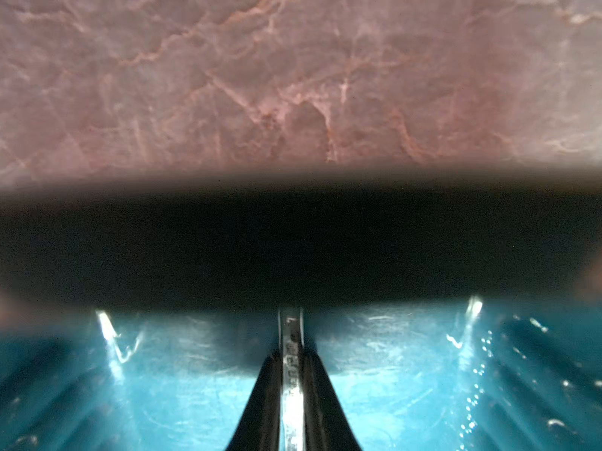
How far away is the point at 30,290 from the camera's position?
8.4 cm

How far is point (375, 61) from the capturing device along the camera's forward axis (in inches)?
2.71

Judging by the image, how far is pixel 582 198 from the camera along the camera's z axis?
0.084m

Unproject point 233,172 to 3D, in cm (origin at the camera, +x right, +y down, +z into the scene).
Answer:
(-2.0, -1.5, 7.6)

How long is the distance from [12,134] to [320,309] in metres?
0.107

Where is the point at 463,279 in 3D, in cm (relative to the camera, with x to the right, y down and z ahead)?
(5.7, 1.8, 9.1)

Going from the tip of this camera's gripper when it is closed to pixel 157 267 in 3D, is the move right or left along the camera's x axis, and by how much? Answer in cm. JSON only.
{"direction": "left", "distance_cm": 4.6}

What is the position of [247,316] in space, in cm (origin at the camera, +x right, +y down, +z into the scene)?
(-2.0, 3.1, 9.2)

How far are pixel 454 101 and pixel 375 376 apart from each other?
3.78 inches

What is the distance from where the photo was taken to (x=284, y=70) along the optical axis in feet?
0.224

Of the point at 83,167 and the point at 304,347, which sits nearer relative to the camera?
the point at 83,167

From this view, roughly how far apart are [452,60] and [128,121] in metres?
0.091

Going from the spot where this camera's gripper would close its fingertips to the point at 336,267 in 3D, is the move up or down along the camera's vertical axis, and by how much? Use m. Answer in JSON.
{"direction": "up", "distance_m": 0.036}

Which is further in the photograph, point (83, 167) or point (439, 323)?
point (439, 323)

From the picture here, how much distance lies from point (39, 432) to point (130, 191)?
0.239ft

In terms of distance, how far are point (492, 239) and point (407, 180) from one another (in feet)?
0.120

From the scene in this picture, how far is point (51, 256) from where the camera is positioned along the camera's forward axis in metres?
0.081

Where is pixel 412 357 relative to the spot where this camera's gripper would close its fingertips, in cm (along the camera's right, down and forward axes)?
(4.6, -0.1, 0.5)

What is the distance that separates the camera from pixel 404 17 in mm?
66

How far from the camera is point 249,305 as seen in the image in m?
0.090

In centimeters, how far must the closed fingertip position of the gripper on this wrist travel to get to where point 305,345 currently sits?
0.8

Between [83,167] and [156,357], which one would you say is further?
[156,357]

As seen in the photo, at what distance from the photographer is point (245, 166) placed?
7.6cm

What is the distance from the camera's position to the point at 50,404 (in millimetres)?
77

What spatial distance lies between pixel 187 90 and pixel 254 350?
0.280 feet
